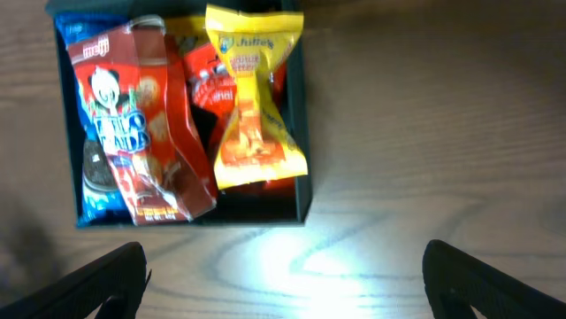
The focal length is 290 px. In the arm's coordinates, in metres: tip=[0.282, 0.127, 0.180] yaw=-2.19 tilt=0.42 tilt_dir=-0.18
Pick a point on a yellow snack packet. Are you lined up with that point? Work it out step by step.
Yellow snack packet: at (254, 39)
Where the gripper would land: (318, 185)
Gap right in the picture ≈ -0.035 m
Gap up in the picture ≈ 0.105 m
Picture right, in the arm's axes = (cos(yaw), sin(yaw)) = (cos(-2.19), sin(-2.19)) = (-0.580, -0.814)
Picture up, in the arm's axes = (-sin(yaw), cos(yaw)) = (0.814, -0.580)
Move = gap right × picture right + gap up × picture up = -0.035 × (-0.580, -0.814) + 0.105 × (0.814, -0.580) = (0.106, -0.032) m
Target = tip + move = (0.282, 0.127) + (0.106, -0.032) = (0.388, 0.095) m
Length of the move = √(0.106² + (-0.032)²) = 0.111 m
Lined up (within 0.02 m)? 0.111 ≥ 0.02, so no
